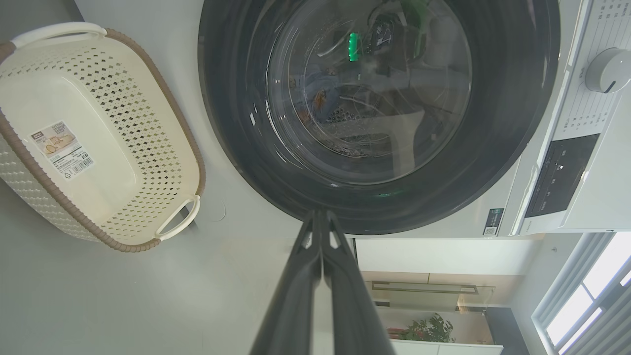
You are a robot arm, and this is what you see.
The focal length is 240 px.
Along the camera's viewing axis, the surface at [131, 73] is 37.3 centimeters out.
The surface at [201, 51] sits 33.0 centimeters from the camera.
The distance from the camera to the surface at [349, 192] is 44.9 centimeters.
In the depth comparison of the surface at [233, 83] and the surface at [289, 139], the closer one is the surface at [233, 83].
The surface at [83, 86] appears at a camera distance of 36.8 centimeters.
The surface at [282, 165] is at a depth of 43.0 centimeters.
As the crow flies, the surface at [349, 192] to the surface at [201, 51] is 32.0 centimeters.
